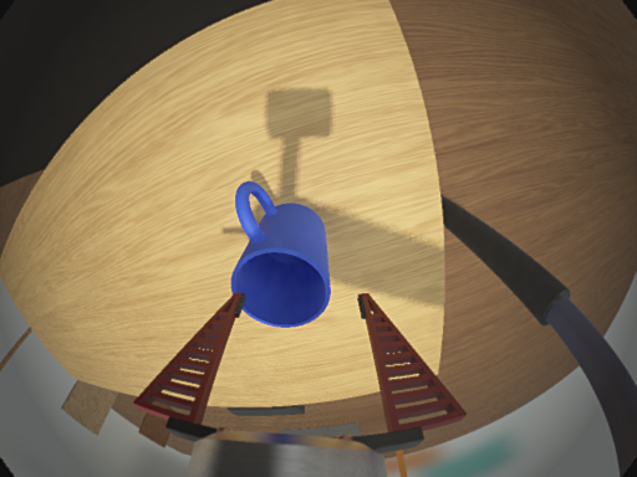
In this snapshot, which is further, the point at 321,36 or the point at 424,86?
the point at 424,86

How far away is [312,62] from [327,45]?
0.02 metres

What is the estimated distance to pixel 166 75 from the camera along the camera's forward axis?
0.523 ft

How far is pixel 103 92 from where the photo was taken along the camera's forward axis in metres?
0.47

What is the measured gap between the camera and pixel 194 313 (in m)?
0.28

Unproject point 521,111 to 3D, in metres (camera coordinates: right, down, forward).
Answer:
(0.877, -0.550, 0.665)

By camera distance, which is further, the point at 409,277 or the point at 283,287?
the point at 409,277

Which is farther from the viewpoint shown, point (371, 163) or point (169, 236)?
point (169, 236)

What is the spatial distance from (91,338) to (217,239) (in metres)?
0.49

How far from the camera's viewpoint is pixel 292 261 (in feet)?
0.79

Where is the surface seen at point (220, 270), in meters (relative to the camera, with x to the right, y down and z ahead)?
(-0.109, 0.035, 0.251)

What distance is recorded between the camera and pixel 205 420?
5.967ft

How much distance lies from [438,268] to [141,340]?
1.588 feet

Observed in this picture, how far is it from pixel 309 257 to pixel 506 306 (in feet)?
5.22

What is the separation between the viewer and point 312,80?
0.17 meters

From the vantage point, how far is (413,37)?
1.924 ft

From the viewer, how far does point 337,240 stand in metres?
0.24
